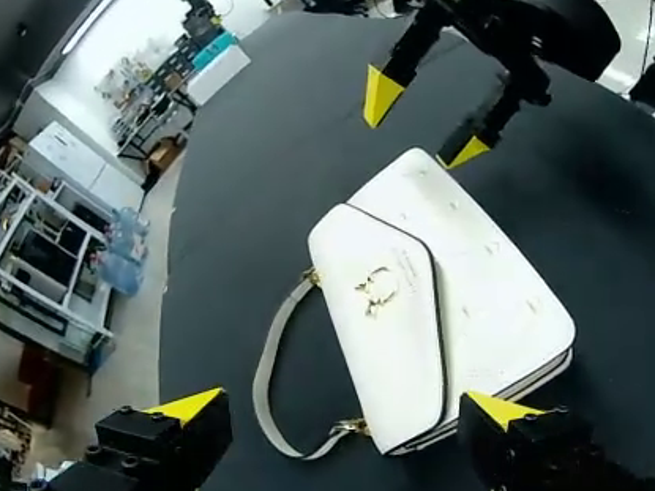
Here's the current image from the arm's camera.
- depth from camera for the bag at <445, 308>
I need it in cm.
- 18.4 cm
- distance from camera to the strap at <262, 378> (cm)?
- 30.1 cm
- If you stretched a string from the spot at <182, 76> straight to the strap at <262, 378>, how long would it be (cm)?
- 535.7 cm
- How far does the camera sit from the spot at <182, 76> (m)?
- 4.339 m
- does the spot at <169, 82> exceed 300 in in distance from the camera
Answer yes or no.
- No
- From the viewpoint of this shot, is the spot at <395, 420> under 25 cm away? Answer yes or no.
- Yes
